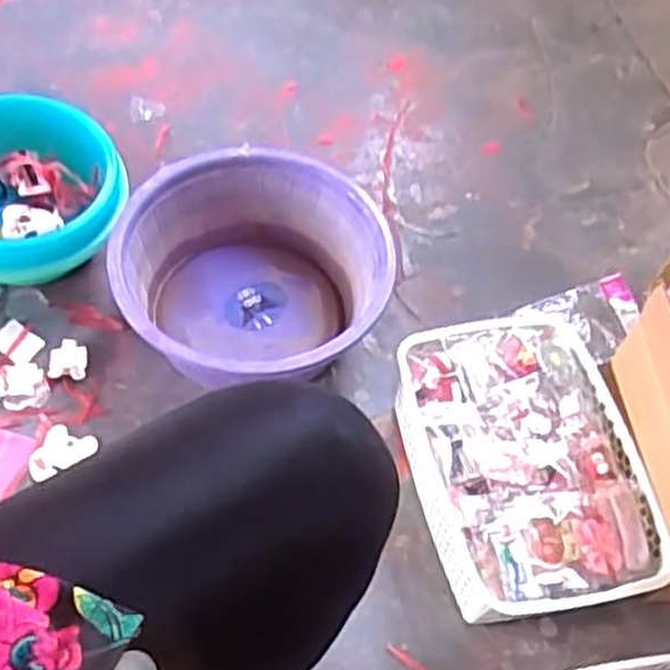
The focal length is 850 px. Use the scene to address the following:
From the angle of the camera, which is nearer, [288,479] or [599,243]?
[288,479]

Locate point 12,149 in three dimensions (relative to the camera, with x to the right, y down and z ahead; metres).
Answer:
(-0.380, -0.213, 1.006)

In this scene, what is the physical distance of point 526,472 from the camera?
791mm

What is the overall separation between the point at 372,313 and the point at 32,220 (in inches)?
17.06

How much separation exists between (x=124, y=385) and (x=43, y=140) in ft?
1.025

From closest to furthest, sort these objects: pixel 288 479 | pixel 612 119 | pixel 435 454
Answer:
pixel 288 479
pixel 435 454
pixel 612 119

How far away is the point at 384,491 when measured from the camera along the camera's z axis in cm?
41.6

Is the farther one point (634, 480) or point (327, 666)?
point (634, 480)

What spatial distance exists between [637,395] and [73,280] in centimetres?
61.9

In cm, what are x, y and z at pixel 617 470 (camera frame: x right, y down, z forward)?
(26.5, 13.2, 82.3)

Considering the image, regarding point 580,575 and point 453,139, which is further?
point 453,139

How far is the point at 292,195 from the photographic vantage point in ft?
3.257

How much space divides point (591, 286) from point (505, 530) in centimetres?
37.9

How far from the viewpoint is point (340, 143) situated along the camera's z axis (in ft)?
3.740

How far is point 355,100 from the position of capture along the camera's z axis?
3.873 feet

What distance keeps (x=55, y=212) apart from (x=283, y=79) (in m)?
0.406

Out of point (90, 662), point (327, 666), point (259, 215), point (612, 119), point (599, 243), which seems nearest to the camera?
point (90, 662)

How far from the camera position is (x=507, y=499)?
0.780 metres

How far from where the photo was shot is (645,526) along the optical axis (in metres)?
0.800

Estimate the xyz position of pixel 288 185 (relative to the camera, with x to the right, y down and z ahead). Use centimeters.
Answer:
(-5.6, -16.2, 98.9)

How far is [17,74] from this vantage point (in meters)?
1.230

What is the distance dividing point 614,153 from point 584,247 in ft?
0.547

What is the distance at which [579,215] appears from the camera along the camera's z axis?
3.720 ft
